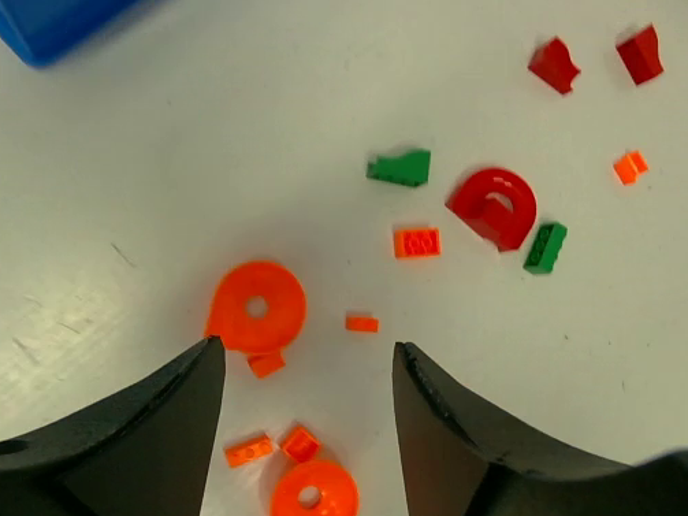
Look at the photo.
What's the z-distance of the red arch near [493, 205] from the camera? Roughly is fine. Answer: I'd estimate 32 centimeters.
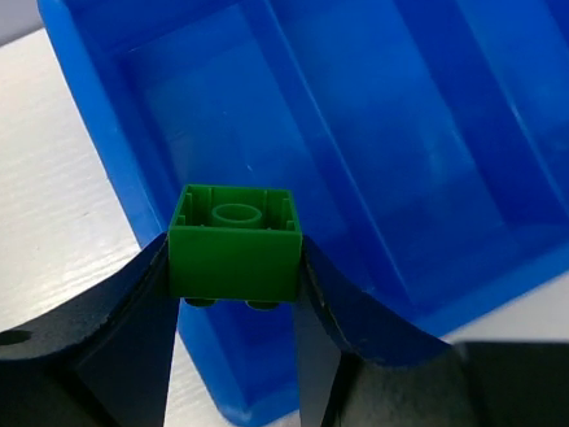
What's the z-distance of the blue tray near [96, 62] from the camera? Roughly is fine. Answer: I'd estimate 21 centimeters.
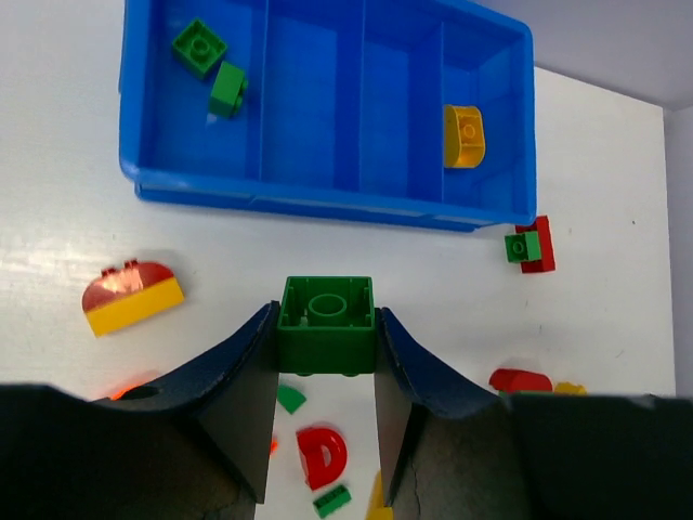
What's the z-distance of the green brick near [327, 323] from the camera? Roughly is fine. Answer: I'd estimate 14 centimeters.
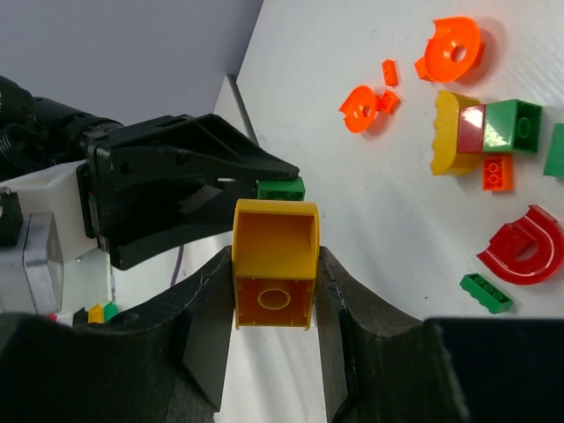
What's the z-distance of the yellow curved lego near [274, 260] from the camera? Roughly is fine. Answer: I'd estimate 13 centimeters.
